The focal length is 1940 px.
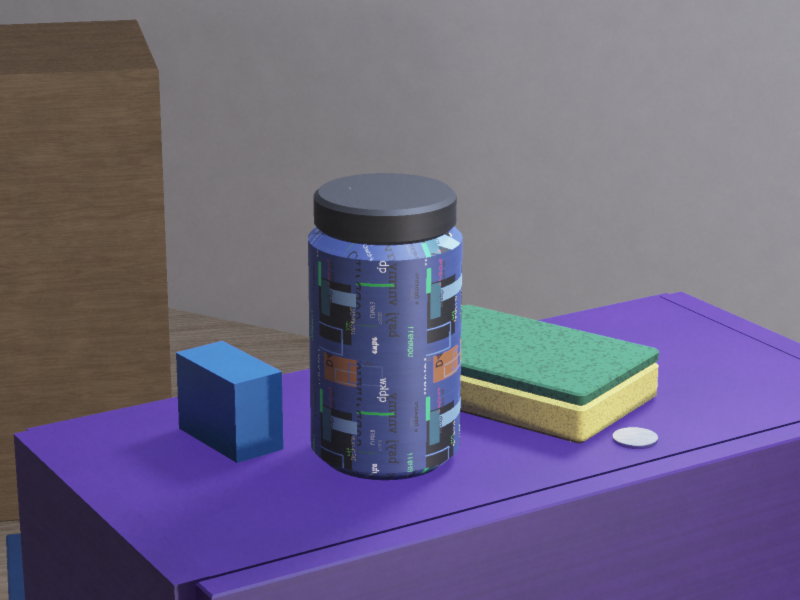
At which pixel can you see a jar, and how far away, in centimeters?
(385, 325), 78.8 centimeters

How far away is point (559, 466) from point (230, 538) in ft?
0.500

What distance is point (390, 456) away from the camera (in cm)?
80.7

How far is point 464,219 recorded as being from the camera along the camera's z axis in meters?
4.184

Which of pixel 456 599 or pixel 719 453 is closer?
pixel 456 599

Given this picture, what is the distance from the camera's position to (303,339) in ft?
14.654

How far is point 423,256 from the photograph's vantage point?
0.783 metres

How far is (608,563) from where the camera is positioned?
2.695ft

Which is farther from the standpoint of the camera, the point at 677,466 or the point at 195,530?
the point at 677,466

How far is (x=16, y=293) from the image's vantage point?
11.208 feet

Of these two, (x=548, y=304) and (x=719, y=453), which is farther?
(x=548, y=304)

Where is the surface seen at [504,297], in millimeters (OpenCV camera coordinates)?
(226, -5, 4191)

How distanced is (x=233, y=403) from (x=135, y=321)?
2684 millimetres

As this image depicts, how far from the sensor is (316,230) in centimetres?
80.5

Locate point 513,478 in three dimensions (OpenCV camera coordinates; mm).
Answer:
(48, 76, 819)

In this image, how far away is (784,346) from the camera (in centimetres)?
96.9

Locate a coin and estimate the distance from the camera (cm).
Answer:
(635, 438), 85.5 cm

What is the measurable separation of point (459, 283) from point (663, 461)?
12.1cm

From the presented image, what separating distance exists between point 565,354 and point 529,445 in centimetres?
5.8
